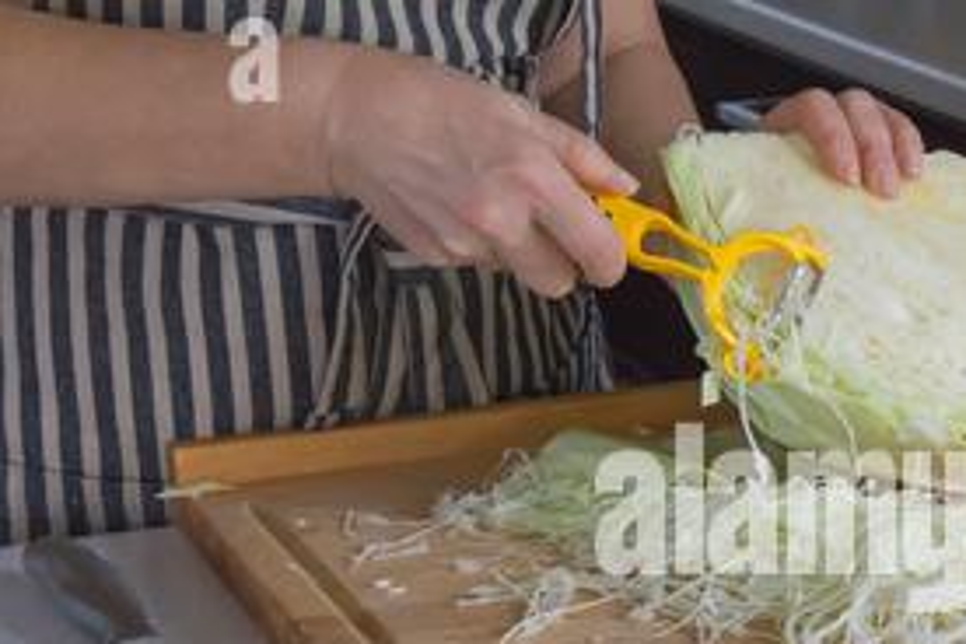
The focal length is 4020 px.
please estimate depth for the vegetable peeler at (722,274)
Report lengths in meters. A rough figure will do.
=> 1.8
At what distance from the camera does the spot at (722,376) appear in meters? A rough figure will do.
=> 1.9
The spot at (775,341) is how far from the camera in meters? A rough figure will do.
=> 1.8
